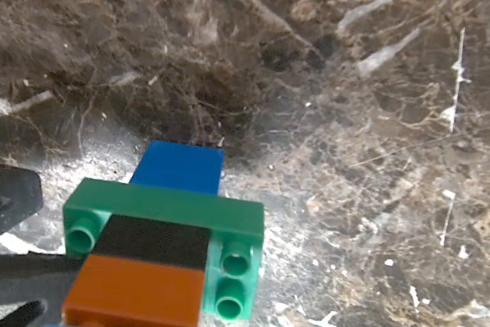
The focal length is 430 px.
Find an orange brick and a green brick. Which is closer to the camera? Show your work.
Orange brick: at (129, 298), depth ≈ 10.3 cm
Green brick: at (100, 199), depth ≈ 13.6 cm
Comparison: 10.3 < 13.6
Closer: orange brick
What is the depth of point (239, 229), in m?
0.130
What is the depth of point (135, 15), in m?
0.166
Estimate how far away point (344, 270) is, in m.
0.195
